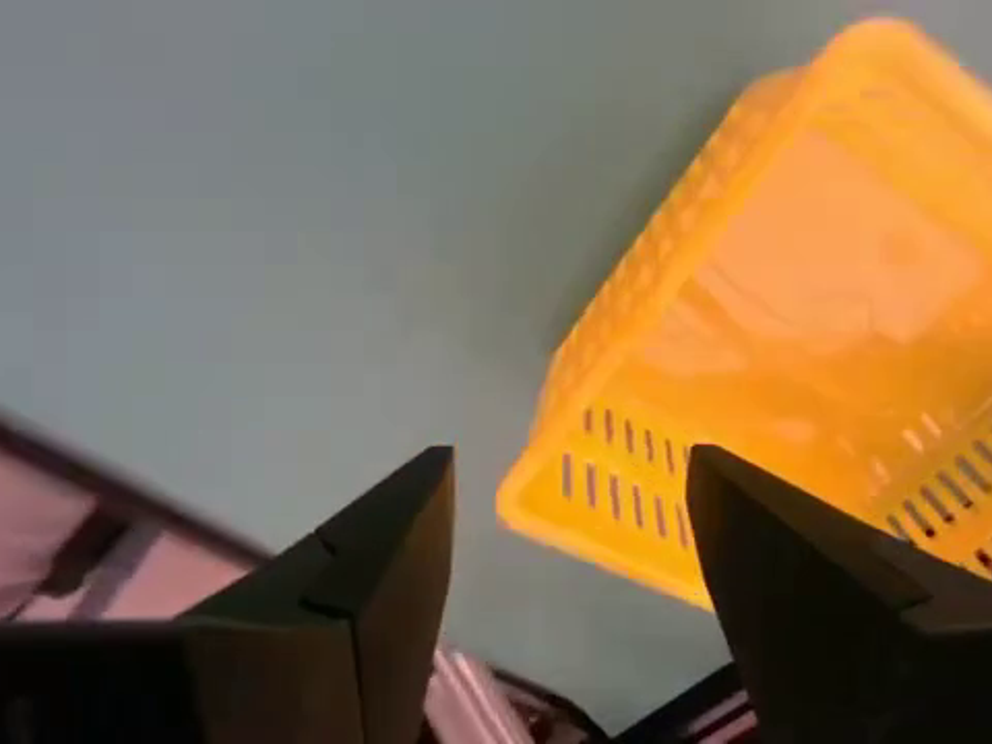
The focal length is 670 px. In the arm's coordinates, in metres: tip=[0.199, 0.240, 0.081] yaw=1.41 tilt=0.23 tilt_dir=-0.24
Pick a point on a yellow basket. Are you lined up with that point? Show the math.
Yellow basket: at (840, 333)
Spot straight below the gripper: (571, 250)
Gap right in the picture ≈ 0.081 m
Gap up in the picture ≈ -0.026 m
Picture right, in the arm's axes = (cos(yaw), sin(yaw)) = (cos(1.41), sin(1.41)) = (0.160, 0.987)
Picture up, in the arm's axes = (-sin(yaw), cos(yaw)) = (-0.987, 0.160)
Move = gap right × picture right + gap up × picture up = 0.081 × (0.160, 0.987) + (-0.026) × (-0.987, 0.160) = (0.039, 0.076) m
Goal = tip + move = (0.199, 0.240) + (0.039, 0.076) = (0.238, 0.316) m
Length of the move = √(0.039² + 0.076²) = 0.085 m
Lined up (within 0.02 m)? 0.085 ≥ 0.02, so no
